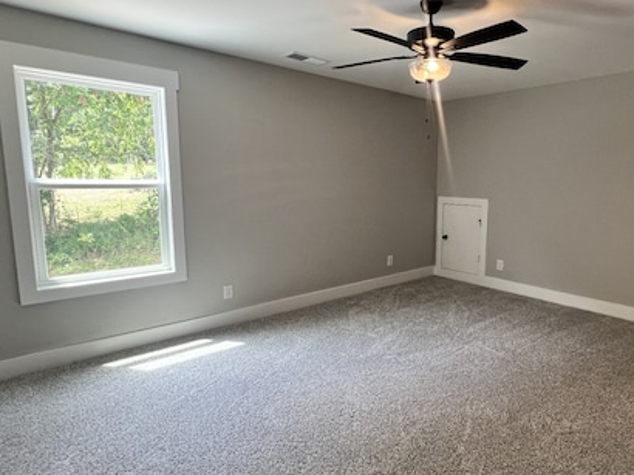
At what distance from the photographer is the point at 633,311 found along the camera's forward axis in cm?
356

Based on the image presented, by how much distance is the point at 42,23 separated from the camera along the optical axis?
10.1ft

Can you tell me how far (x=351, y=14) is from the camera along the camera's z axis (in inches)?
106

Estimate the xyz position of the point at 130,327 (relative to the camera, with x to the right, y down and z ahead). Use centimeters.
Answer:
(-145, 72, 360)

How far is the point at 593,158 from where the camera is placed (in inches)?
148

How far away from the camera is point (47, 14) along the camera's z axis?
3.08 meters

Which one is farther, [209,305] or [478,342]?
[209,305]

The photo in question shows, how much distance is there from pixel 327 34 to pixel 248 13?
61 cm

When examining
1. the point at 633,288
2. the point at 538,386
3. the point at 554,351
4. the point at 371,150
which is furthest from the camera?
the point at 371,150

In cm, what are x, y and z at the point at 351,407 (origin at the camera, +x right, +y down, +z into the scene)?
(23, 103, 248)

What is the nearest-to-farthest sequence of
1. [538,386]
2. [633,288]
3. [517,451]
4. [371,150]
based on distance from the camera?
[517,451] < [538,386] < [633,288] < [371,150]

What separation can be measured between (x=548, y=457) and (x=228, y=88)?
3639 millimetres

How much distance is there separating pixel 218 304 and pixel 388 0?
2.88m

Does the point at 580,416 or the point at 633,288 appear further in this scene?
the point at 633,288

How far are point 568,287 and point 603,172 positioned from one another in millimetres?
1262

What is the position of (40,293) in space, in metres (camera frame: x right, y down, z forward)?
(-1.86, 0.38, 3.20)

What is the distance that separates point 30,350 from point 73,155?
1.40 metres

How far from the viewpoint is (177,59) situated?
11.8 ft

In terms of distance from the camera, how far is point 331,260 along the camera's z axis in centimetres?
467

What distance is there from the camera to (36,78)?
314 centimetres

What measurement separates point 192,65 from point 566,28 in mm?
2932

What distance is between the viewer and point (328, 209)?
15.0 feet

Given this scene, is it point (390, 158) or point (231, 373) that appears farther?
point (390, 158)
